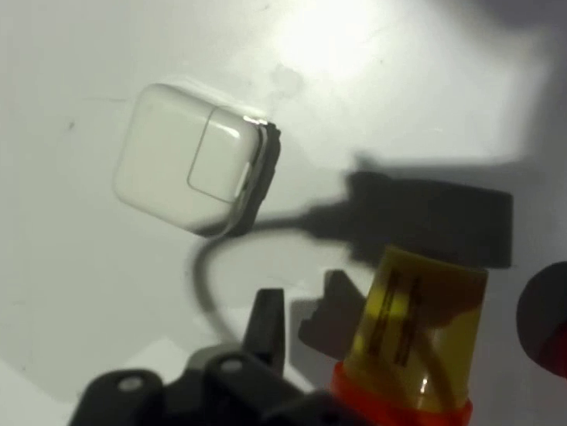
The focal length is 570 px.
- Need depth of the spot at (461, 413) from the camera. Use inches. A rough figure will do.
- Roughly 7 in.
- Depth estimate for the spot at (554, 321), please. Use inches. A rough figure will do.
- About 8 in.
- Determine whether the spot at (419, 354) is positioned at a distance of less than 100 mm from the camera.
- no
